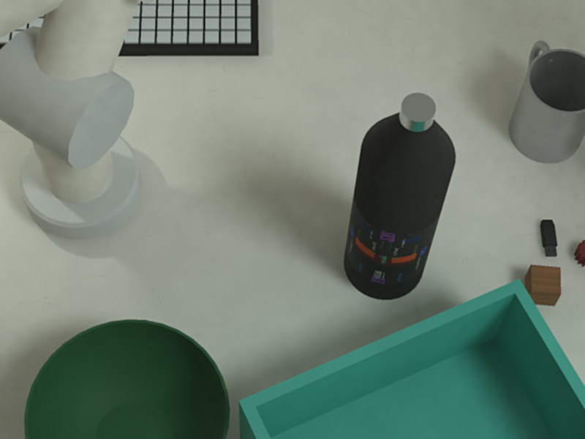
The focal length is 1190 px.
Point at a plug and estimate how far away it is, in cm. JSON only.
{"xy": [548, 237], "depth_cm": 131.1}
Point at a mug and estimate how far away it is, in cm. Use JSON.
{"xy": [558, 91], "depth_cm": 137.7}
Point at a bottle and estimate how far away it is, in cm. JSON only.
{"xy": [398, 200], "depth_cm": 108.4}
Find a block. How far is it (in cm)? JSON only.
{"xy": [543, 284], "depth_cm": 125.9}
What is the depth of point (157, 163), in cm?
135.1
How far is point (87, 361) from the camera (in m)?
1.195
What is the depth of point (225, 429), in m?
1.125
